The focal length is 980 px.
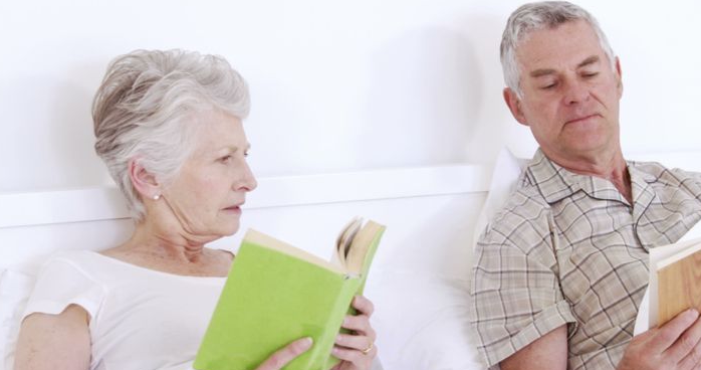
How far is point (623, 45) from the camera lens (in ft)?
7.01

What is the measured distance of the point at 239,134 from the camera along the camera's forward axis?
1.59 meters

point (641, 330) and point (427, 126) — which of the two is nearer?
point (641, 330)

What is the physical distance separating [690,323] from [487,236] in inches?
18.7

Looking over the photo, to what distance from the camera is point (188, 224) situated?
1.57 metres

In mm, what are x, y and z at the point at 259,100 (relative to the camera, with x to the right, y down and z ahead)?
(-169, -157, 1824)

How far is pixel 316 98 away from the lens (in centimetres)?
187

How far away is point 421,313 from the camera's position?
1700 millimetres

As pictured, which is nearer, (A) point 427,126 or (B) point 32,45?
(B) point 32,45

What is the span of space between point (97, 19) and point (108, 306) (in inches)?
21.2

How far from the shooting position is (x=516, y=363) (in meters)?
1.58

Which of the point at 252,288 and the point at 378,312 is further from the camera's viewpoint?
the point at 378,312

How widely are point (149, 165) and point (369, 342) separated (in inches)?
17.5

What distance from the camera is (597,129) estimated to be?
1.75 metres

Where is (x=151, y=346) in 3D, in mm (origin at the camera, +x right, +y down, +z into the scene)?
(-294, 238, 1442)

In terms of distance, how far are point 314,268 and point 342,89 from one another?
0.77 metres

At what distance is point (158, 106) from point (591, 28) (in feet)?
2.64

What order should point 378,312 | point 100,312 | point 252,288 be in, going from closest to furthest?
1. point 252,288
2. point 100,312
3. point 378,312

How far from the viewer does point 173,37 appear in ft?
5.77

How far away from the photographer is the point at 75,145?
1690mm

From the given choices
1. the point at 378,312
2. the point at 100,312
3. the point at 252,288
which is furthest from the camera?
the point at 378,312

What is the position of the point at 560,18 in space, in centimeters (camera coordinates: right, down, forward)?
(38, -30, 178)

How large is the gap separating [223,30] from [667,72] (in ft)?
3.35
